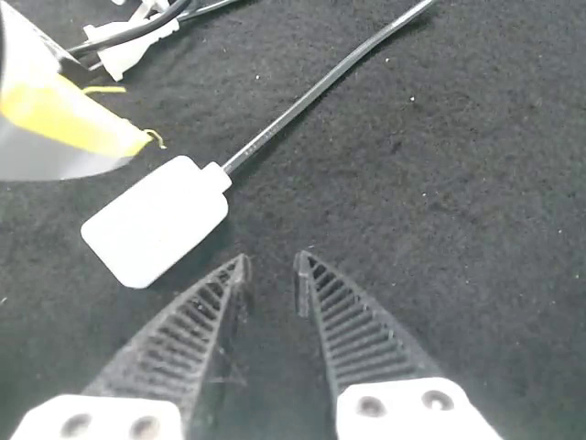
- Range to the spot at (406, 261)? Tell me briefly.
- 170 mm from the camera.
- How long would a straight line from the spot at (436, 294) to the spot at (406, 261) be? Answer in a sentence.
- The distance is about 17 mm.
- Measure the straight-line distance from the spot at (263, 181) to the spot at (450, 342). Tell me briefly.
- About 99 mm.
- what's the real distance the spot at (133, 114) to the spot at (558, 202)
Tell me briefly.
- Somewhere around 187 mm.
